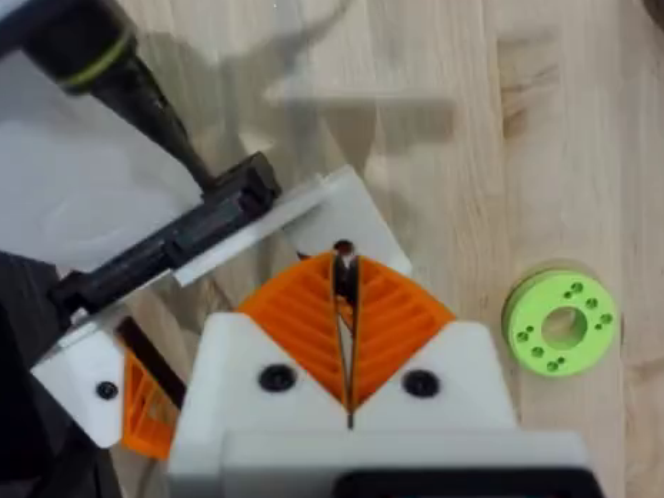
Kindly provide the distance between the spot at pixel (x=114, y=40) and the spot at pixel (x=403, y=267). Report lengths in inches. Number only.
6.3

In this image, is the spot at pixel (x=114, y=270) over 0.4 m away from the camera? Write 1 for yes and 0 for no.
0

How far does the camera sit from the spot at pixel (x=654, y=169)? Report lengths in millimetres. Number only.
407

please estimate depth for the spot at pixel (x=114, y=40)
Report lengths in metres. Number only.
0.105

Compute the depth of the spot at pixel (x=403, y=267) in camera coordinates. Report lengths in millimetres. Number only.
236

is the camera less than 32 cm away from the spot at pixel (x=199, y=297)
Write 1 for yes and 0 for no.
0

